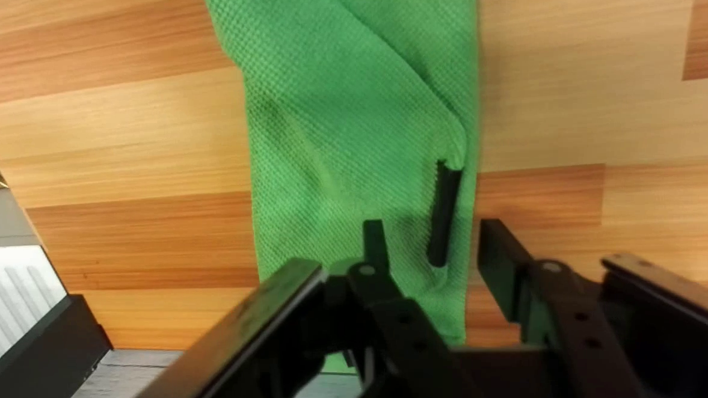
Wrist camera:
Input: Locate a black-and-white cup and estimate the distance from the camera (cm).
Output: I can't tell, because I don't see any black-and-white cup.
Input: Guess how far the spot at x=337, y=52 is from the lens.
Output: 17 cm.
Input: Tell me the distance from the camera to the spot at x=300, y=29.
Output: 17 cm.
